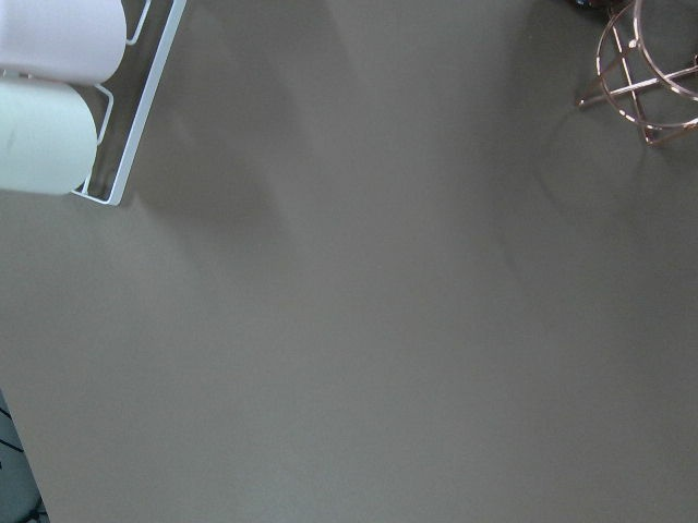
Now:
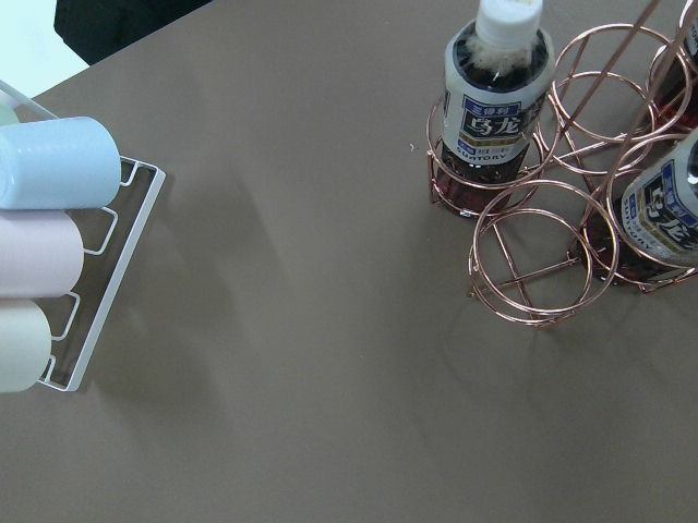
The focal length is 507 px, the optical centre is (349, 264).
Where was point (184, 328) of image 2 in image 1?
[238, 136]
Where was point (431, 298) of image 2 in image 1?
[529, 106]
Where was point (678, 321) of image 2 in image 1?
out of view
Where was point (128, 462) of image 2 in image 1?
[183, 279]
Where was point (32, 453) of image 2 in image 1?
[75, 269]
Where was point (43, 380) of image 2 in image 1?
[79, 192]
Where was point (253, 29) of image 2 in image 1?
out of view
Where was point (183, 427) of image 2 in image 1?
[243, 244]
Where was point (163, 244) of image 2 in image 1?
[207, 36]
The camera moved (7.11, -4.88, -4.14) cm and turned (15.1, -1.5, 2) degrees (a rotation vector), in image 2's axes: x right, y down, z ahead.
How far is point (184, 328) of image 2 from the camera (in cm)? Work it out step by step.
Match in image 1: (238, 136)
Lens distortion: small
Corrected for the turn = (238, 136) rotated by (-15.1, 1.5, -2) degrees = (253, 276)
Parallax in x = 253 - 184 = 69 px
Pixels from centre = 253 - 349 = -96 px
Depth = (focal length · move right - pixels from centre · move ahead) / parallax = (507 · 7.11 - (-96) · (-4.14)) / 69 = (3604.77 - 397.44) / 69 = 3207.33 / 69 = 46.5 cm
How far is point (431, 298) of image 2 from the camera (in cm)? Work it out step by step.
Match in image 1: (529, 106)
Lens distortion: small
Corrected for the turn = (529, 106) rotated by (-15.1, 1.5, -2) degrees = (532, 238)
Parallax in x = 532 - 431 = 101 px
Pixels from centre = 532 - 349 = 183 px
Depth = (focal length · move right - pixels from centre · move ahead) / parallax = (507 · 7.11 - 183 · (-4.14)) / 101 = (3604.77 - (-757.62)) / 101 = 4362.39 / 101 = 43.2 cm
